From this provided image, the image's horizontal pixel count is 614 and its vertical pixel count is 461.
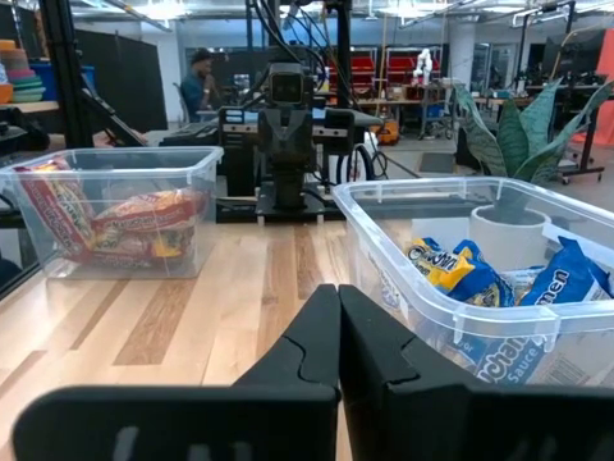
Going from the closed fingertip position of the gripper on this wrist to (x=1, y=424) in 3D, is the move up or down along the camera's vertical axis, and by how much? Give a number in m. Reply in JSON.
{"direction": "down", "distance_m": 0.128}

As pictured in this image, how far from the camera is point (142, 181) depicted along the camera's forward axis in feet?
1.582

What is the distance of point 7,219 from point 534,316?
83.1cm

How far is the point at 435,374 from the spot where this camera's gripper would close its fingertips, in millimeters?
48

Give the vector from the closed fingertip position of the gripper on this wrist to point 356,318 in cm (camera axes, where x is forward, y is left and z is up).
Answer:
(-2.4, -0.3, 0.2)

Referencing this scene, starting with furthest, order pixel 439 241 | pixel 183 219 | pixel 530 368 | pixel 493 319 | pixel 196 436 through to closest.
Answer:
pixel 183 219 → pixel 439 241 → pixel 530 368 → pixel 493 319 → pixel 196 436

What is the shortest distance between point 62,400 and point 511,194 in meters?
0.436

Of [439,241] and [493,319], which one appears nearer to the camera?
[493,319]

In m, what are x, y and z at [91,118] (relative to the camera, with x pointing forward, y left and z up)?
(0.685, 0.360, 0.187)

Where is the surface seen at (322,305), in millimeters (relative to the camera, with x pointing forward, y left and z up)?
(91, -3, -16)

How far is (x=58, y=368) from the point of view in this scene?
0.371m

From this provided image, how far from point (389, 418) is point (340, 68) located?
1614 millimetres

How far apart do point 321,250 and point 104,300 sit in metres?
0.312

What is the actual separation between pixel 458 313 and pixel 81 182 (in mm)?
455

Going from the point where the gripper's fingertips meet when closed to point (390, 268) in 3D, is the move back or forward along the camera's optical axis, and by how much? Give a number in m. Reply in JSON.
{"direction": "forward", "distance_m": 0.123}

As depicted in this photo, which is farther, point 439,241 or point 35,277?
point 35,277

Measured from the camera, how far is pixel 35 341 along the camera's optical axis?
16.14 inches

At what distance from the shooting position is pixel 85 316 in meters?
0.457

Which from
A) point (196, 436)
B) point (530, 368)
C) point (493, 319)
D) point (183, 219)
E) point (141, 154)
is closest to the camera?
point (196, 436)

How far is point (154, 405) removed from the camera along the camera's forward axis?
0.034 metres

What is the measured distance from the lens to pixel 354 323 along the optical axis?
82 mm

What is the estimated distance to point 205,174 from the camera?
1.678ft

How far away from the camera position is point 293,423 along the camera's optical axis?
0.112 ft

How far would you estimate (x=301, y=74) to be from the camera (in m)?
0.563

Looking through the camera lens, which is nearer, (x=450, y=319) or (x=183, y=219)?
(x=450, y=319)

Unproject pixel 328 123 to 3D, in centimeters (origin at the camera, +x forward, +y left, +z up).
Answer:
(57.9, -2.9, 14.7)
